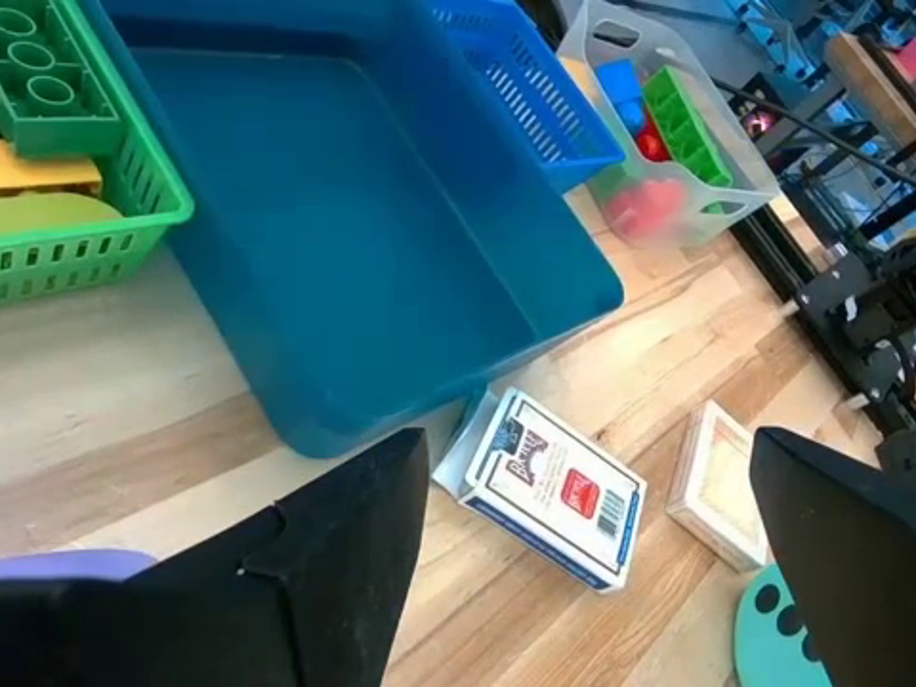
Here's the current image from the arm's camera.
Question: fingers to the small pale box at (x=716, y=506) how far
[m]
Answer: 0.290 m.

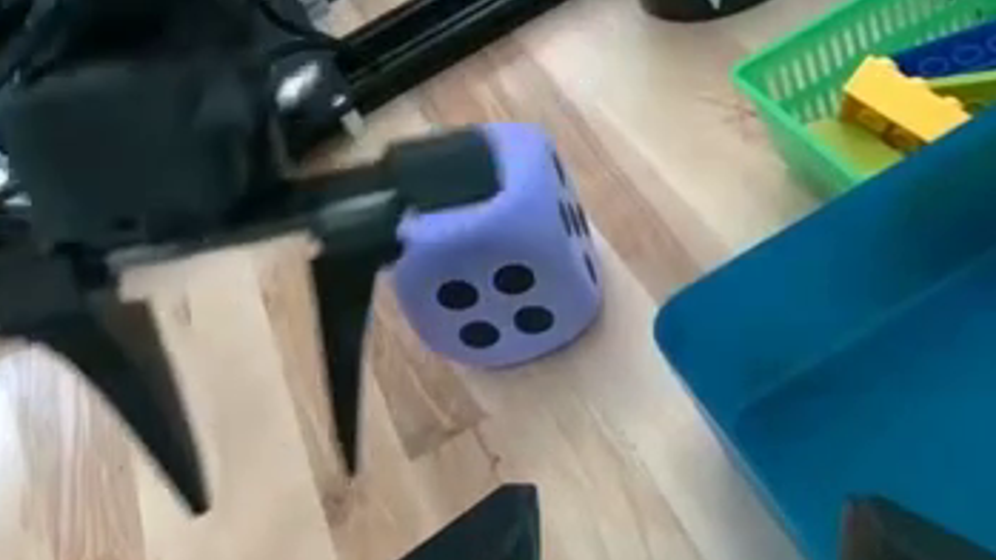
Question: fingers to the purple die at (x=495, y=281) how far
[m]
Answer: 0.285 m.

